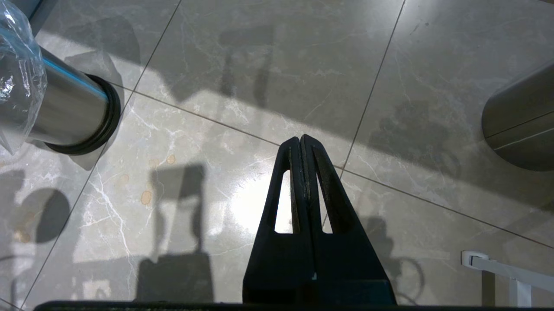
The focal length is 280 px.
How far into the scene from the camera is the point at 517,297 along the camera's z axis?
42.9cm

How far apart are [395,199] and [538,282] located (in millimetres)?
269

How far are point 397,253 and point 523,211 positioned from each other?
292 mm

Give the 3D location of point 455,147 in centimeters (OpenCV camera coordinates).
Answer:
(41.0, -2.7, 63.7)

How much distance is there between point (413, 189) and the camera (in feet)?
2.054

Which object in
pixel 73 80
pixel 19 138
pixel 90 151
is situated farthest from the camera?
pixel 90 151

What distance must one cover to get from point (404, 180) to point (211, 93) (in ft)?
1.699

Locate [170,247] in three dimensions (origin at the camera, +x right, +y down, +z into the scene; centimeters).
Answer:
(-25.5, 20.9, 65.0)

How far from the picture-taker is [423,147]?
642mm

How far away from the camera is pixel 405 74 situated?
68.0 cm

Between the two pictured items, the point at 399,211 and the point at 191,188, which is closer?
the point at 399,211

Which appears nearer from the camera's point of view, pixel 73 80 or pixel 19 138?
pixel 19 138

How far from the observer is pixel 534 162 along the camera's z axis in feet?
1.934

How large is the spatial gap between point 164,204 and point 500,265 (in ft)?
2.263

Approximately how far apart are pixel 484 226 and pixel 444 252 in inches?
4.16

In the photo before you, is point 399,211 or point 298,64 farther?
point 298,64

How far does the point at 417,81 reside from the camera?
2.210ft

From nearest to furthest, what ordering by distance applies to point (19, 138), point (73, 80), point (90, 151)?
point (19, 138) < point (73, 80) < point (90, 151)

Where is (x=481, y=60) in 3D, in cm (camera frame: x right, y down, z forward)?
(49.8, -24.2, 67.0)

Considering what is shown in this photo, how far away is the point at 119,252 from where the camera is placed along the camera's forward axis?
65.8 cm

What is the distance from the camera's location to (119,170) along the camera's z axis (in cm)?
69.7

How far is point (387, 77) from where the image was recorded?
683mm

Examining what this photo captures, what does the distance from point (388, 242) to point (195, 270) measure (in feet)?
1.443
